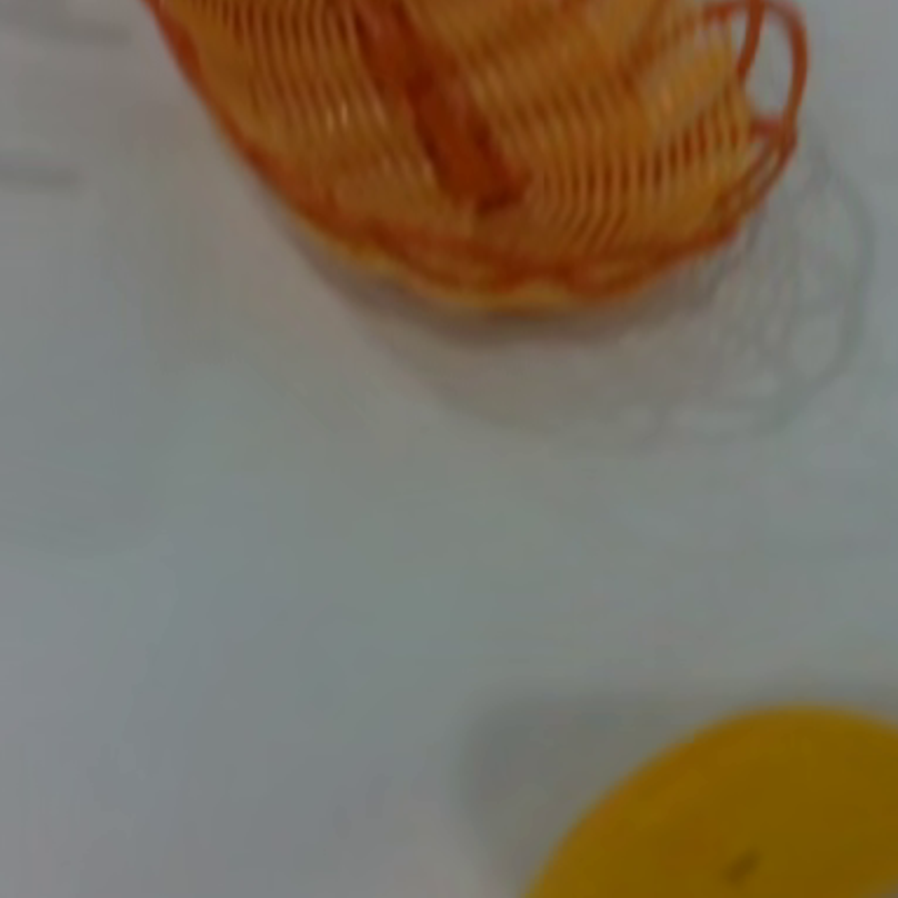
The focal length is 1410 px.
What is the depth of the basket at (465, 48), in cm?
32.3
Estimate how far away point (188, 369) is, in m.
0.300
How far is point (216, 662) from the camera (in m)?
0.264
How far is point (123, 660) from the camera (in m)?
0.266
